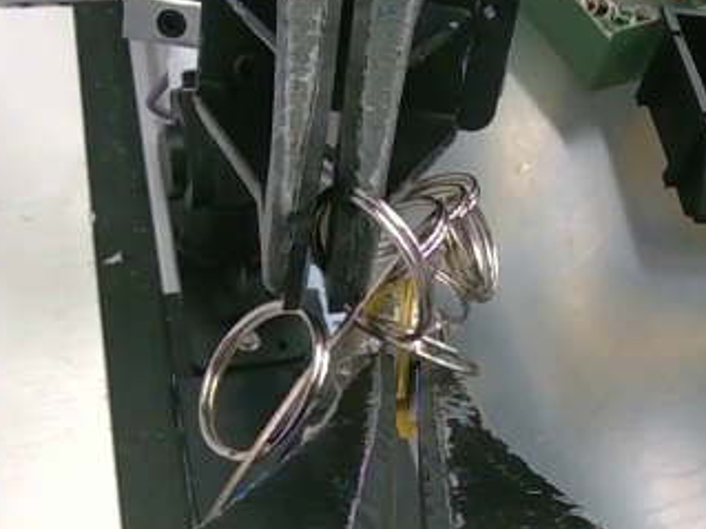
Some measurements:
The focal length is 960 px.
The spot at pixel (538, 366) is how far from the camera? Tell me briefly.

Estimated at 0.619 metres.

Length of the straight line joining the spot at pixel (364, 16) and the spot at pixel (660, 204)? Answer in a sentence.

My estimate is 0.631 metres.

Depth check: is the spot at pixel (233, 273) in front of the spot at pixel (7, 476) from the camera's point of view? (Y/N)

N

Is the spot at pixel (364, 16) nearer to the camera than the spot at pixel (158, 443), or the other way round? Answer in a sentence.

The nearer one is the spot at pixel (364, 16).

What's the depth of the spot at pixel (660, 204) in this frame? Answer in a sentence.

It's 0.722 metres away.

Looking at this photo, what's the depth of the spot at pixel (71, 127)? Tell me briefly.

Around 0.686 metres.

